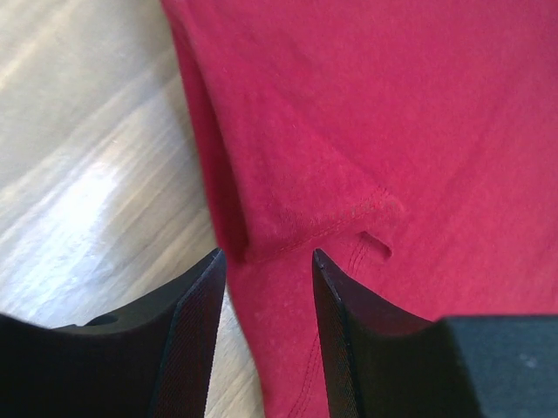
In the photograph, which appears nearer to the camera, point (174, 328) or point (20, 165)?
point (174, 328)

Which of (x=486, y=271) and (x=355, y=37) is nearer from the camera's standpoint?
(x=355, y=37)

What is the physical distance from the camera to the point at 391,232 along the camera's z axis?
21.6 cm

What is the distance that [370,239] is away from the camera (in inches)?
8.30

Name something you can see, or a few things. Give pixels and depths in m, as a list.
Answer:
- folded-under sleeve hem [336,222]: 0.171 m

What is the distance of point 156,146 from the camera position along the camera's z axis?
0.167m

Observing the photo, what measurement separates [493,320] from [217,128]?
15.7cm

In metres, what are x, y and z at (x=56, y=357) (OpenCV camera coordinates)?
(-0.028, 0.018, 0.042)

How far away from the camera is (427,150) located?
22.1 centimetres

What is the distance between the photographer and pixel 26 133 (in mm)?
148

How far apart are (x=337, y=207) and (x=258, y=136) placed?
5.2cm

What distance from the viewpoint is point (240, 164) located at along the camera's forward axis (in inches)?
5.85

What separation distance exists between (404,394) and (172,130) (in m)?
0.157

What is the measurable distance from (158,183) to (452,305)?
21.4cm

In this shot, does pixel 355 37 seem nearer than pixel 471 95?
Yes

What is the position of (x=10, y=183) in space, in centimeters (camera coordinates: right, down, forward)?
(-11.9, -1.3, 14.8)

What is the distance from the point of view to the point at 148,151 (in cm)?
16.6

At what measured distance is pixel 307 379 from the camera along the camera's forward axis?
0.207 metres
